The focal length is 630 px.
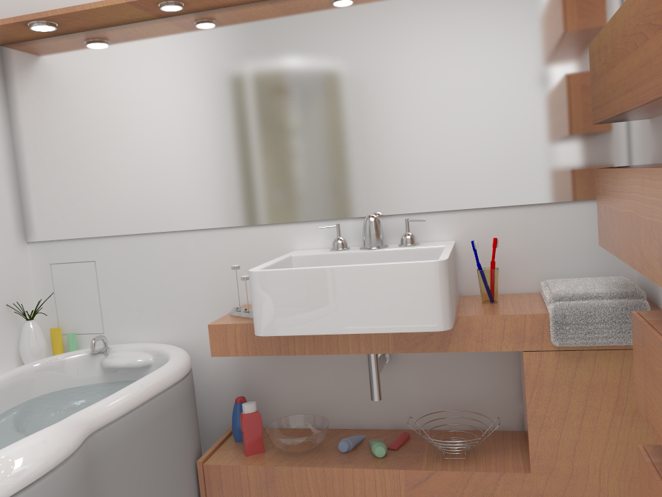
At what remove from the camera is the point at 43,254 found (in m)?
2.88

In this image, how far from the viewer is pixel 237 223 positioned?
103 inches

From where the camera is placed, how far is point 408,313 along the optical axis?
6.37 ft

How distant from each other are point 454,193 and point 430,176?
11 centimetres

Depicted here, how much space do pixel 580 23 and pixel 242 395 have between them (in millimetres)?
1977

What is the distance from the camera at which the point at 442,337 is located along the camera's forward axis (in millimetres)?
2117

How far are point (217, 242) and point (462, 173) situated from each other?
1053mm

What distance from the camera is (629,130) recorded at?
7.27 ft

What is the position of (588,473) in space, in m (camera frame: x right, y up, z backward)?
(0.84, -0.73, -2.06)

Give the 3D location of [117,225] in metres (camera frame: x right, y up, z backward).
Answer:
(-0.94, 0.10, -2.76)

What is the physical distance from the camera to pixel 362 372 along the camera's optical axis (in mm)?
2576

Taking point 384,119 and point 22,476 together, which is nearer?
point 22,476

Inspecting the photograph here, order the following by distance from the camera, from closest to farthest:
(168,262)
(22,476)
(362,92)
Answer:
1. (22,476)
2. (362,92)
3. (168,262)

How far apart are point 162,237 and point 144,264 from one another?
0.15m

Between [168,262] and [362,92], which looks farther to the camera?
[168,262]

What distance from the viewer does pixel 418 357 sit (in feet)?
8.24

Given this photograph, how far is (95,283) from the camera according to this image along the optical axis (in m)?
2.83

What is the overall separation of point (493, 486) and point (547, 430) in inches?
10.6

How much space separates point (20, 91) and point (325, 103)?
1409mm

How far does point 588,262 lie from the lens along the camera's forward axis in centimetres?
232

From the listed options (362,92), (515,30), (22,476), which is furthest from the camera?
(362,92)

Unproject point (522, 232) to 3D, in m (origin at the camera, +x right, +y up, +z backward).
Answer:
(0.72, 0.06, -2.36)

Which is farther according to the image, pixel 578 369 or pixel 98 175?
pixel 98 175
